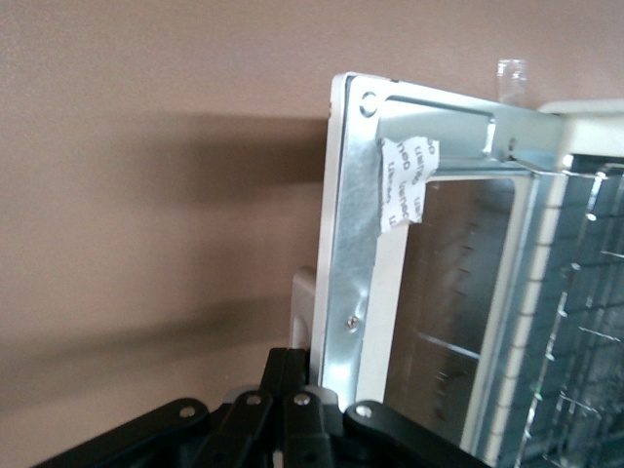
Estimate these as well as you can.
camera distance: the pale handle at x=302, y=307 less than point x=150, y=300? Yes
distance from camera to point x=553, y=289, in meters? Roughly 0.225 meters from the viewpoint.
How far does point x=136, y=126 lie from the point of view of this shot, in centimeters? I'd estimate 16.5 centimeters.
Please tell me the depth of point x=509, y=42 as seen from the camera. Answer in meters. It's about 0.233 meters away.
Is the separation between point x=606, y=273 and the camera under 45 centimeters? Yes
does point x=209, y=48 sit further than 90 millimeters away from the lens Yes
